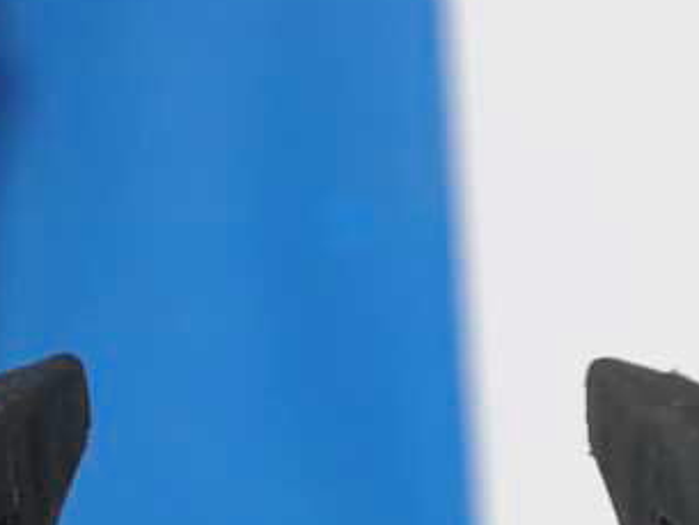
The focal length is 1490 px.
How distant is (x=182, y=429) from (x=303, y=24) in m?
0.095

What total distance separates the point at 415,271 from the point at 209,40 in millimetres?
69

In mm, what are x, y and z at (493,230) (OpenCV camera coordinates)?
(33, -7, 339)

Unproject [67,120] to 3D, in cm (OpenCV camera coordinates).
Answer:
(-6.2, -3.1, 33.1)

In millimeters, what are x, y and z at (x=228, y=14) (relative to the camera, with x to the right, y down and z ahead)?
(-27, -55, 335)

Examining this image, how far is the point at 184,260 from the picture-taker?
332 millimetres

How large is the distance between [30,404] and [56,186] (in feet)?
0.641

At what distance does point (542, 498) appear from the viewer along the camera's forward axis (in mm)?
338

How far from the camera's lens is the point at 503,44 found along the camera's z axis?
341 millimetres

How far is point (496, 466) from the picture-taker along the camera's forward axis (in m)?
0.337

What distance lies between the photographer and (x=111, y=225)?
0.331m

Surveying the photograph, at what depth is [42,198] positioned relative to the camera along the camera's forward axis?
12.97 inches

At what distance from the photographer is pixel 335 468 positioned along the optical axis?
1.094 ft

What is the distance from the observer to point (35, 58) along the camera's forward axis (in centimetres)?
33.1

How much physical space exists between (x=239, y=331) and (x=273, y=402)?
1.8cm

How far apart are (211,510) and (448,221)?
0.084 meters

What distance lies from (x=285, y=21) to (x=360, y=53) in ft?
0.060

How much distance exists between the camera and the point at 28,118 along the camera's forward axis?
0.330m
